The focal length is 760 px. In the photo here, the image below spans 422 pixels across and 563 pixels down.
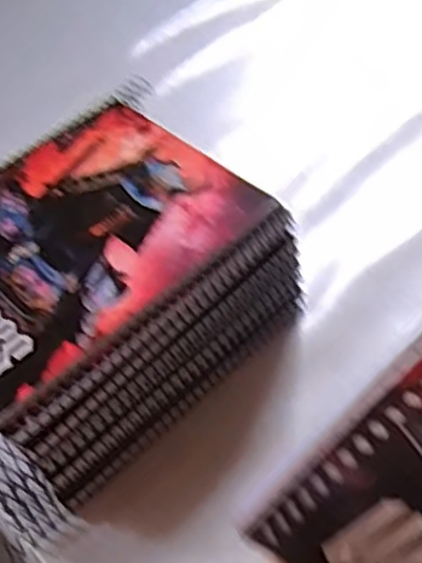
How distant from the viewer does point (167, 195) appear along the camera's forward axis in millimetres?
446

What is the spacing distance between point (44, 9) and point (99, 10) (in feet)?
0.208

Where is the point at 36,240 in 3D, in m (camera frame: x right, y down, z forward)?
(-0.095, -0.022, 0.427)

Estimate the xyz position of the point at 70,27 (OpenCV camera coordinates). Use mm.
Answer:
(-155, -281, 885)

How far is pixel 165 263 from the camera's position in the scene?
0.410m

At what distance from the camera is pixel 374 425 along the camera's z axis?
161 millimetres

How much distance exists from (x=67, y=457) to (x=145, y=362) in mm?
63

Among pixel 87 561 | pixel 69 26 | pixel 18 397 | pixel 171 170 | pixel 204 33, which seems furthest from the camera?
pixel 69 26

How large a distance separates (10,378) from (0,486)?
5.1cm

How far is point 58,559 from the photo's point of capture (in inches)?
15.54

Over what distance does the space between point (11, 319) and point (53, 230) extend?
6.4cm

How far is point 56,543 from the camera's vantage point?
401 mm

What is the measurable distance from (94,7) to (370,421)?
2.646ft

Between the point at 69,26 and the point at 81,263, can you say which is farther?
the point at 69,26

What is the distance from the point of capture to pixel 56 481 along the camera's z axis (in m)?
0.390

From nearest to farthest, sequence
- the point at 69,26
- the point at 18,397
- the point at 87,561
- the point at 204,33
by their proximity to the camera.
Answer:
the point at 18,397 < the point at 87,561 < the point at 204,33 < the point at 69,26

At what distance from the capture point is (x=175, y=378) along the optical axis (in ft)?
1.401

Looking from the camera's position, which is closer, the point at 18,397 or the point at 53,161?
the point at 18,397

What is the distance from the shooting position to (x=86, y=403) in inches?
14.84

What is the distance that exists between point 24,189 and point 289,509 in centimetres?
31.9

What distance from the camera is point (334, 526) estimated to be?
18.4cm

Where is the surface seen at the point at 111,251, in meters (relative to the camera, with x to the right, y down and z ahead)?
(-0.053, -0.015, 0.415)
